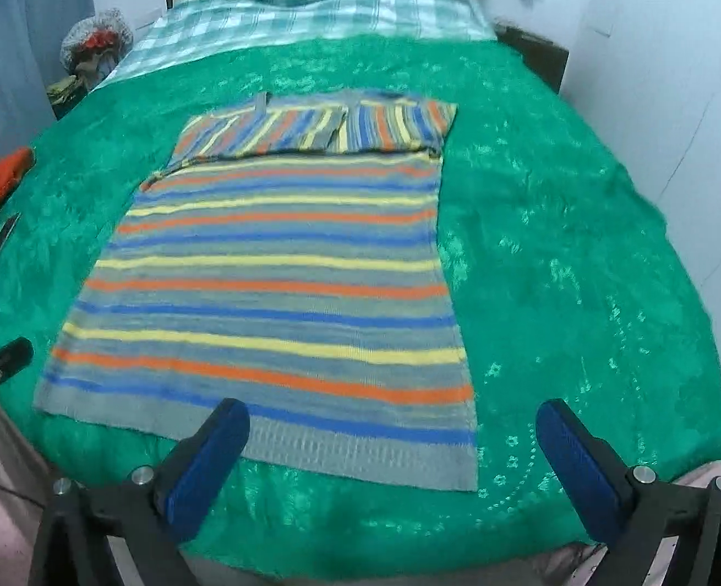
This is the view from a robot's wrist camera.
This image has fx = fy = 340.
Query: Point (267, 353) and point (647, 124): how much farther off is the second one? A rough figure will do.
Result: 24 in
Query: In the actual world, point (647, 124) is how far from point (261, 536)? A rough figure will do.
Result: 59 in
Query: Which would the camera see as farther away: point (295, 488) or point (506, 376)?
Result: point (506, 376)
